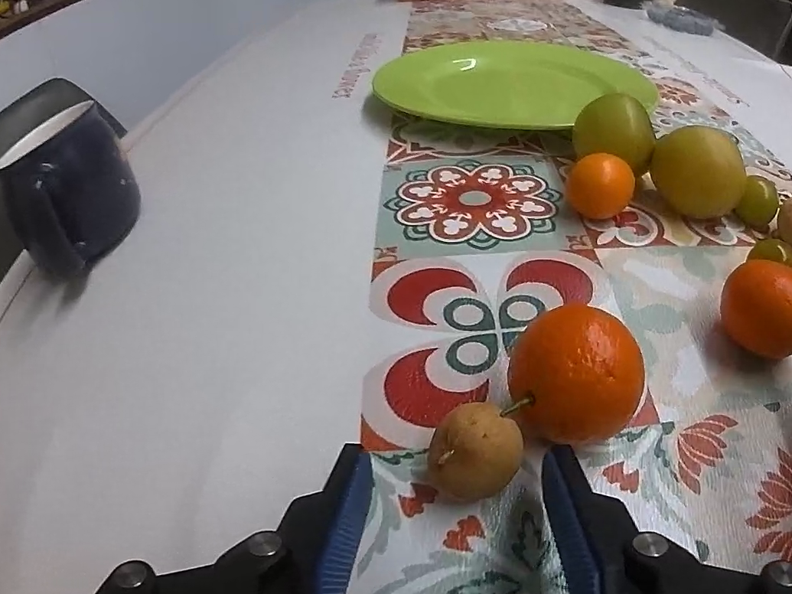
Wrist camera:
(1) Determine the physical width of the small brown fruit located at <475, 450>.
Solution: 2.7cm
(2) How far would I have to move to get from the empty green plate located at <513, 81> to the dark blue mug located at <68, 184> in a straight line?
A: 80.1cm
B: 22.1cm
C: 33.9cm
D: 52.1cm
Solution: C
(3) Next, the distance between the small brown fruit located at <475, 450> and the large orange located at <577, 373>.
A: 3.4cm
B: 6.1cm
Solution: A
